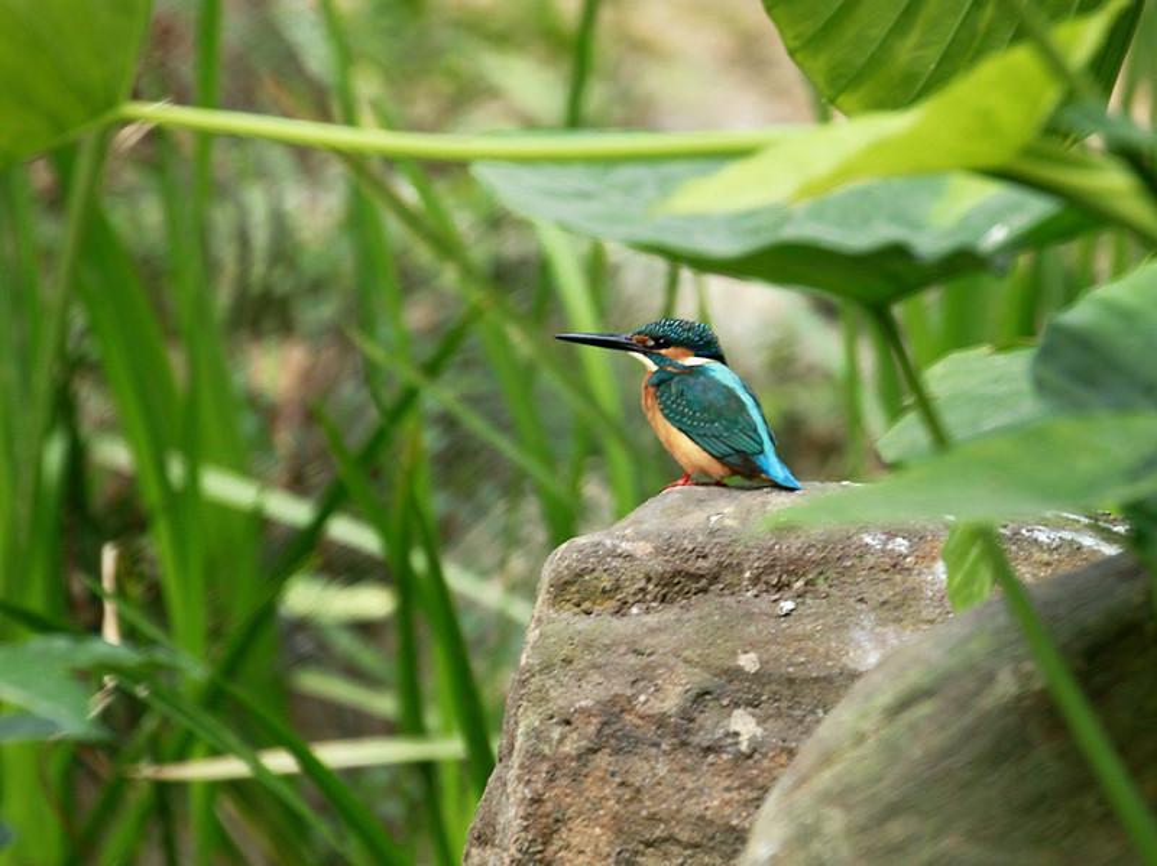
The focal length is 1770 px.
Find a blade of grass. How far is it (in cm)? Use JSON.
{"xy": [289, 764], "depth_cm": 67.5}
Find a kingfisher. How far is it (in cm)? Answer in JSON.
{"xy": [697, 402], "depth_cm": 59.7}
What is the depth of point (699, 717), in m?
0.47
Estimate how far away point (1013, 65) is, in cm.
31.2
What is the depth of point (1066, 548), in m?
0.49
